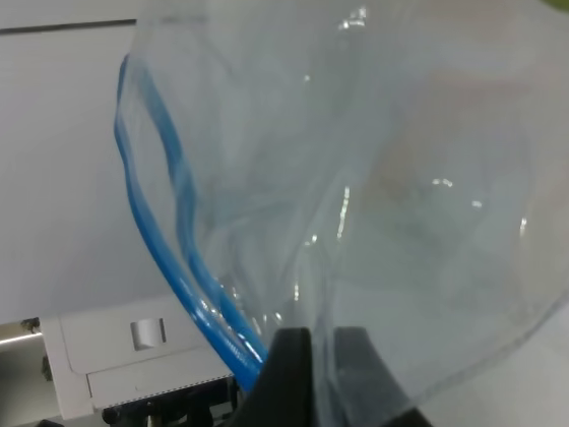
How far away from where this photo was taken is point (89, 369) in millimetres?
1611

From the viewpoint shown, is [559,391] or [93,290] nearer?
[559,391]

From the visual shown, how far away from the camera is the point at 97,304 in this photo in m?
1.001

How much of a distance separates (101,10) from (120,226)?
1.048 feet

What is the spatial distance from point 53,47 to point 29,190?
0.211 meters

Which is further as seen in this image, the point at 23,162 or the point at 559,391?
the point at 23,162

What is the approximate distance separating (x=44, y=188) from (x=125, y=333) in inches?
31.03

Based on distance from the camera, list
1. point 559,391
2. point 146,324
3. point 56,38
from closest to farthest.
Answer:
point 559,391
point 56,38
point 146,324

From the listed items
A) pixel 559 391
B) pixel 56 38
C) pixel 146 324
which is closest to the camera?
pixel 559 391

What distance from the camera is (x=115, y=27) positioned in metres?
0.777

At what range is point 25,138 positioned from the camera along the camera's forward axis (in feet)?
2.724

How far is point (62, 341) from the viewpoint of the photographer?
155.3 centimetres

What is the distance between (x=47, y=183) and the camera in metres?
0.871

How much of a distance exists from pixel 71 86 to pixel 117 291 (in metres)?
0.345

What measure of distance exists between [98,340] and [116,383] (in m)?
0.152

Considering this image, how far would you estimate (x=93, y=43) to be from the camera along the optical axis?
0.781 metres

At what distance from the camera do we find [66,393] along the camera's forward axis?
1635 millimetres

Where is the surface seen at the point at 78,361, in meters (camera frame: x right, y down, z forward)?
(-0.527, 0.379, 1.594)

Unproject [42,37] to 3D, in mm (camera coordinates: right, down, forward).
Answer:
(-296, -216, 765)

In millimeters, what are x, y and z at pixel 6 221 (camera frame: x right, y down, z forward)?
(-395, 11, 889)

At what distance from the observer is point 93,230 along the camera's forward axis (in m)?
0.925

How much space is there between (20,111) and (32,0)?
0.483 ft
